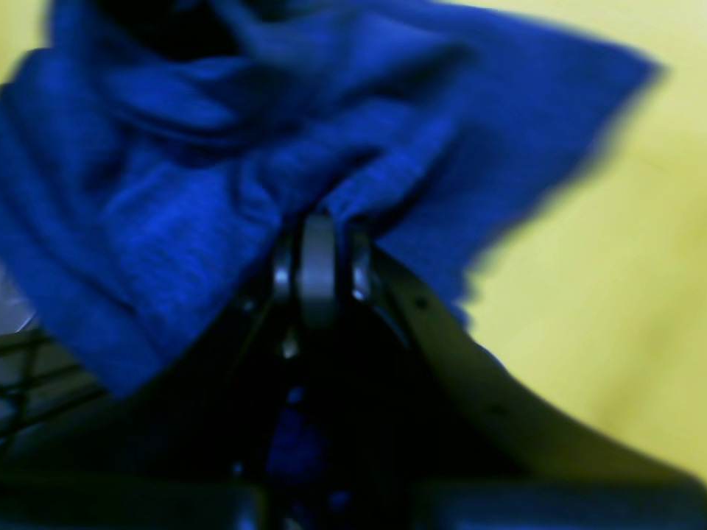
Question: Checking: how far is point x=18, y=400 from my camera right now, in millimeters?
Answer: 199 mm.

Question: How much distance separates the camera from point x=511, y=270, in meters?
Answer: 0.145 m.

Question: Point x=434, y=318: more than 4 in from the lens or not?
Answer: No.

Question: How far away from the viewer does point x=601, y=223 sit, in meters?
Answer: 0.142 m.

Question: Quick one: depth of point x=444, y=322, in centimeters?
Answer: 7.9 cm.

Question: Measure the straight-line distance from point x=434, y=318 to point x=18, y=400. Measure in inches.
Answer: 8.8 in.

